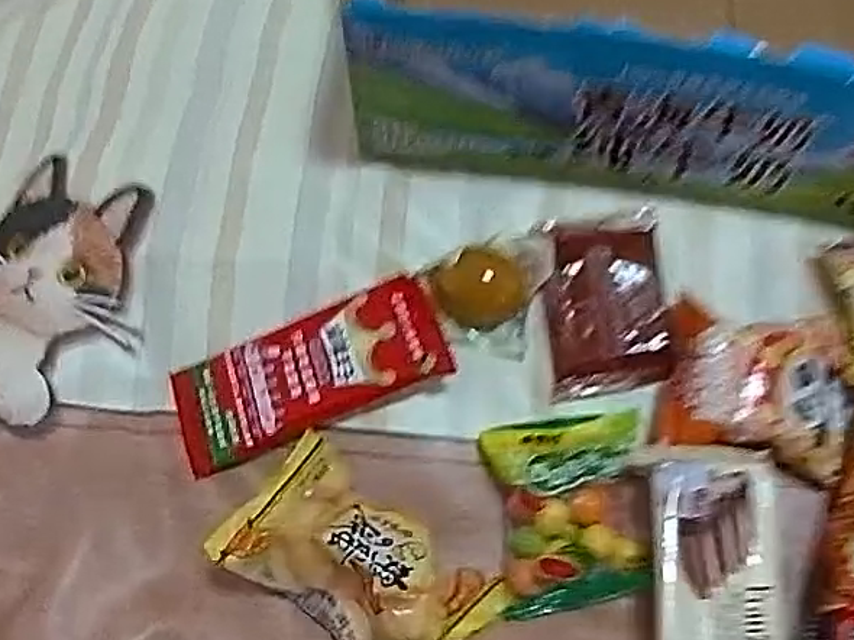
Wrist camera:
> What's the distance from my viewpoint to the yellow packet @ (355, 562)?
Depth: 37.1 cm.
> What's the z-distance of the striped cloth from the camera?
Maybe 47.5 cm.
> Okay, and how long is the small red packet @ (379, 340)?
Estimated 13.8 cm.
> I want to know how far the small red packet @ (379, 340) is from the camera.
It's about 41.7 cm away.
